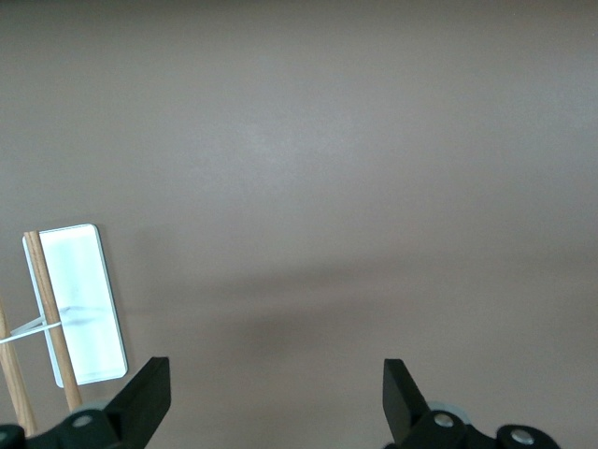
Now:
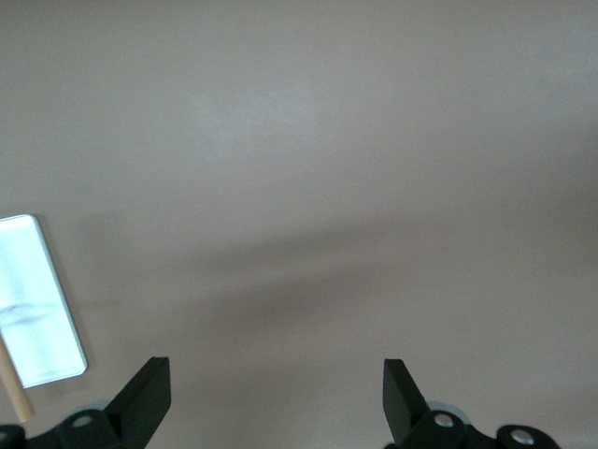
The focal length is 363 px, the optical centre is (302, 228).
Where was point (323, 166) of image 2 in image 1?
[360, 194]
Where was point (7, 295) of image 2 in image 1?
[64, 297]
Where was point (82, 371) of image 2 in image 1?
[123, 375]
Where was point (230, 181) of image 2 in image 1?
[274, 203]
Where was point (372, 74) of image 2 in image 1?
[408, 113]
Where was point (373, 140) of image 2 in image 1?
[407, 173]
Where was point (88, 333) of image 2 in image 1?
[132, 338]
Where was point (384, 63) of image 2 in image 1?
[420, 103]
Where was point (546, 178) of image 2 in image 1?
[570, 215]
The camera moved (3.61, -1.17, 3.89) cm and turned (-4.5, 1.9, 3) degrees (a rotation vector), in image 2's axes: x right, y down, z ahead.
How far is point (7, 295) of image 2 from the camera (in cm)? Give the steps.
In image 1: (64, 297)
Lens distortion: small
With the camera's turn undone = (64, 297) rotated by (4.5, -1.9, -3) degrees = (53, 282)
Parallax in x = 53 - 7 = 46 px
Pixels from centre = 53 - 302 = -249 px
Depth = (focal length * move right - pixels from centre * move ahead) / parallax = (363 * 3.61 - (-249) * 3.89) / 46 = (1310.43 - (-968.61)) / 46 = 2279.04 / 46 = 49.5 cm
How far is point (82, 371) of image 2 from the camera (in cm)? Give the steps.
In image 1: (123, 375)
Lens distortion: small
With the camera's turn undone = (123, 375) rotated by (4.5, -1.9, -3) degrees = (120, 354)
Parallax in x = 120 - 82 = 38 px
Pixels from centre = 120 - 302 = -182 px
Depth = (focal length * move right - pixels from centre * move ahead) / parallax = (363 * 3.61 - (-182) * 3.89) / 38 = (1310.43 - (-707.98)) / 38 = 2018.41 / 38 = 53.1 cm
